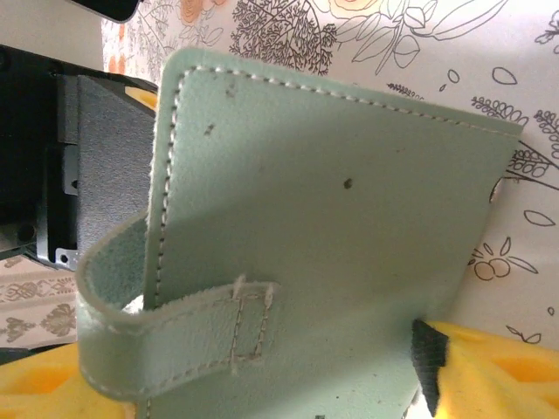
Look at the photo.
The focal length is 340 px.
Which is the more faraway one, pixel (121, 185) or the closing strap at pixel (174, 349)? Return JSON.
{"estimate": "pixel (121, 185)"}

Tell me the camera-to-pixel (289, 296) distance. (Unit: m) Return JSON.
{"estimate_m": 0.069}

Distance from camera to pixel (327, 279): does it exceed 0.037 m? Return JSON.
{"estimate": true}

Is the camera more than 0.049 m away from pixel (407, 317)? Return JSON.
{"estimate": true}

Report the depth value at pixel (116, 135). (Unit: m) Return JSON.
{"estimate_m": 0.089}

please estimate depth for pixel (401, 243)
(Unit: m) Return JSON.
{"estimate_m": 0.076}

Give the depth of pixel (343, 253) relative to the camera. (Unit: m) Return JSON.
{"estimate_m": 0.070}

